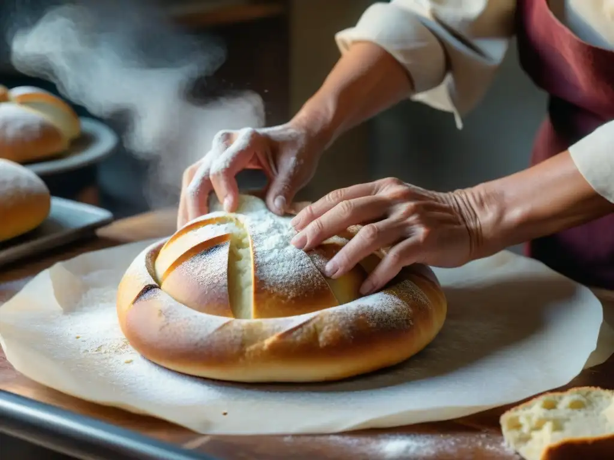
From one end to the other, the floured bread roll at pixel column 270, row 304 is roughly 28.5 centimetres.
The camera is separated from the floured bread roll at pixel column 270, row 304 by 91.5 centimetres.
